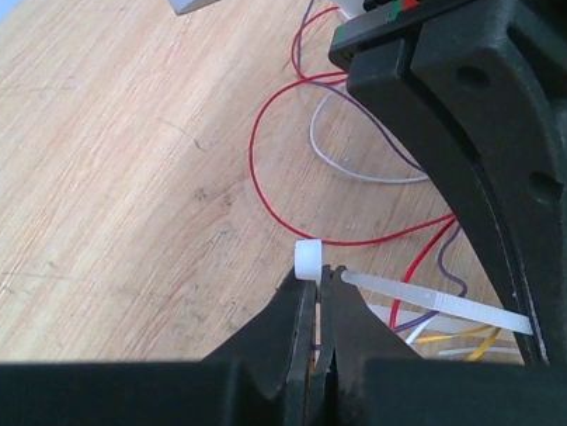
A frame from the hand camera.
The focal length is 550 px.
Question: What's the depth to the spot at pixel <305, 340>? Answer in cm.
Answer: 9.0

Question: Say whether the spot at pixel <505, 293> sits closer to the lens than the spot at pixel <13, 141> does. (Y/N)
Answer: Y

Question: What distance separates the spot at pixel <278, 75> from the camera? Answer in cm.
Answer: 38.3

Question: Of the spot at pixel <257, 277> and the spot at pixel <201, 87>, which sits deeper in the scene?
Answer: spot at pixel <201, 87>

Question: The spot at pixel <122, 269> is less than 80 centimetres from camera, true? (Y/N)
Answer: Y

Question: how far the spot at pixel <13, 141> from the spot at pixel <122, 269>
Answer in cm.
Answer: 18.7

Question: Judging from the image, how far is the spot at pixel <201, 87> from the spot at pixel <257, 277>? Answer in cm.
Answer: 17.3

